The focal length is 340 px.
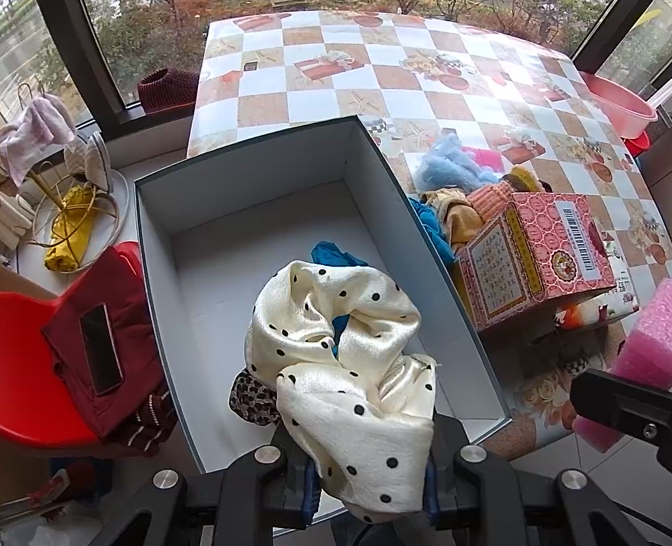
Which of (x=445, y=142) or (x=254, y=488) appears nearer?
(x=254, y=488)

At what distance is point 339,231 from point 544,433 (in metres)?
0.306

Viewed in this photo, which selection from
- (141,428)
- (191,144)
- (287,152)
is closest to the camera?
(287,152)

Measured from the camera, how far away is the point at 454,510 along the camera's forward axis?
0.058 metres

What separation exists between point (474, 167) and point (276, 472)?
359 millimetres

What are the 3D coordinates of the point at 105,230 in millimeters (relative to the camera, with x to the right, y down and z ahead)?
(-754, -154, 924)

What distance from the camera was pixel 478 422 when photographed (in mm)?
233

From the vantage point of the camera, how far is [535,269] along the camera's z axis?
0.192 metres

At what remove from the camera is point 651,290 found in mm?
364

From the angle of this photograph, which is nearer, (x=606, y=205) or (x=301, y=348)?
(x=301, y=348)

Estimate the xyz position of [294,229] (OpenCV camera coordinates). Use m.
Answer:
(-0.043, -0.044, 0.345)

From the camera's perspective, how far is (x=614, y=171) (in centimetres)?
44.7

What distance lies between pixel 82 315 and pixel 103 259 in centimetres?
11.7

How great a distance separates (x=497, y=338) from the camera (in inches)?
12.60

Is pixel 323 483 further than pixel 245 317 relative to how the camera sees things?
No

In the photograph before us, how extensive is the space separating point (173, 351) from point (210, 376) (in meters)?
0.075

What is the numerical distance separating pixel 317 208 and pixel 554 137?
42.0 centimetres

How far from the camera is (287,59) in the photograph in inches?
17.68

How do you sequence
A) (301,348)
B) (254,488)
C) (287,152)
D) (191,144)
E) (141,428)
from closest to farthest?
1. (254,488)
2. (301,348)
3. (287,152)
4. (191,144)
5. (141,428)

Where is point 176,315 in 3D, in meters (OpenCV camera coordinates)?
(-0.136, 0.033, 0.264)

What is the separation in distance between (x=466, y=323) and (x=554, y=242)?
0.085 meters

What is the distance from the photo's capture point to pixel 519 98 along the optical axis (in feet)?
1.558

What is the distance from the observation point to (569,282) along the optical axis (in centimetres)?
18.2
